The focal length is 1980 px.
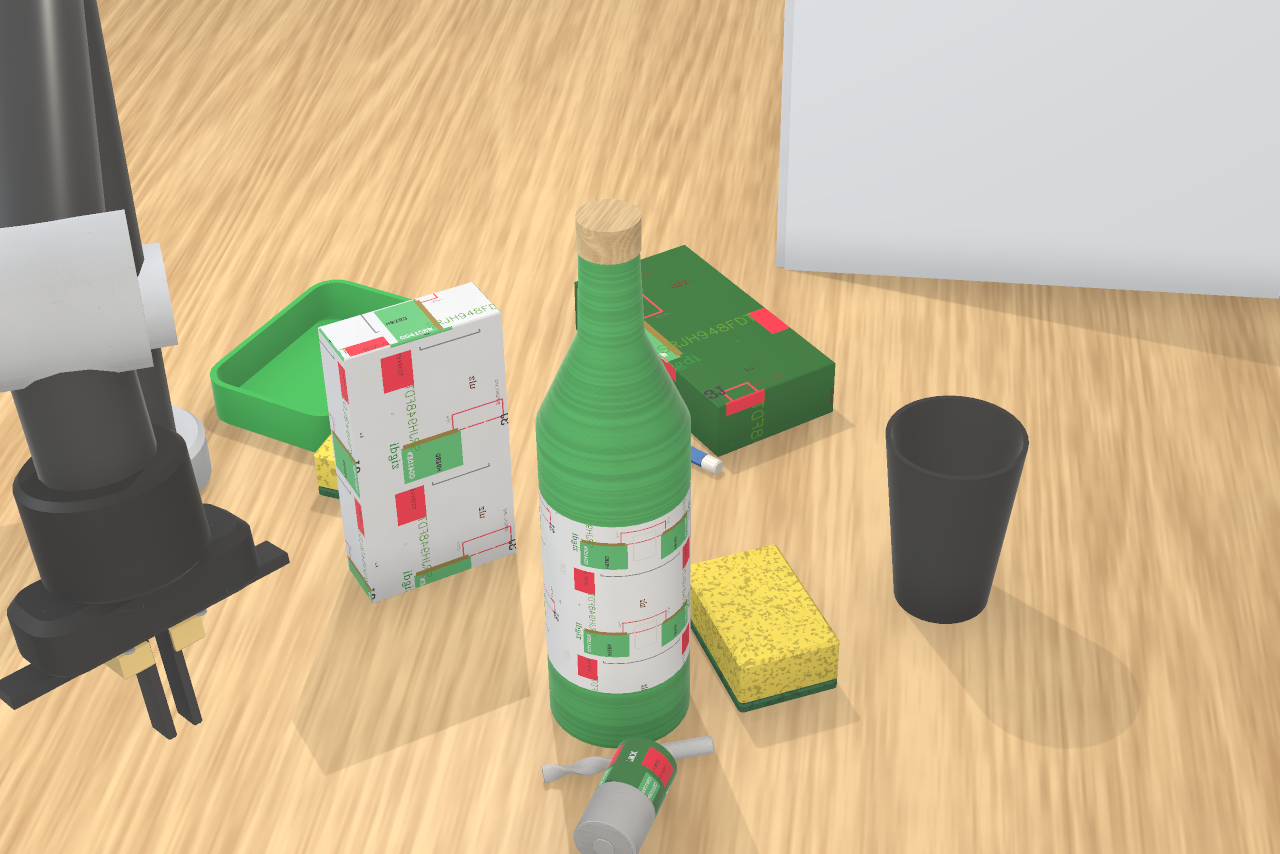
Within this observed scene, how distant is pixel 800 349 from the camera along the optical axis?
4.179ft

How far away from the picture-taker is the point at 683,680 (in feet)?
3.423

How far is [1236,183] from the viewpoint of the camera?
52.84 inches

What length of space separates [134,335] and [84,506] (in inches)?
2.84

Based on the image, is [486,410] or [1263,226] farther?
[1263,226]

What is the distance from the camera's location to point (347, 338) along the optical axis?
105.4cm

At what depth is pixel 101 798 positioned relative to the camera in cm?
101.8

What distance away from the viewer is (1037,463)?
4.064 feet

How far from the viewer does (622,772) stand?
0.984m

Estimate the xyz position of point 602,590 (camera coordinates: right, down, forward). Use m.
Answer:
(-0.019, 0.081, 0.978)

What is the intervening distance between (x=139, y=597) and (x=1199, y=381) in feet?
2.550

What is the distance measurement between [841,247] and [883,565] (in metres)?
0.327

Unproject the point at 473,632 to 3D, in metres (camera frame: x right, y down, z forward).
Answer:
(-0.094, 0.116, 1.117)

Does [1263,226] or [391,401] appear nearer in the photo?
[391,401]

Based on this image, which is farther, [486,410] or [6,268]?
[486,410]

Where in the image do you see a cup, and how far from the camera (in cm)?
(948, 509), 105.9 cm

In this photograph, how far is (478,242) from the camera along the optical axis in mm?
1465

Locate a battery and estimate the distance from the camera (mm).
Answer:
[626,799], 970 mm

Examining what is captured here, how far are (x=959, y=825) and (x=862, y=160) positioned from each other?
21.10 inches
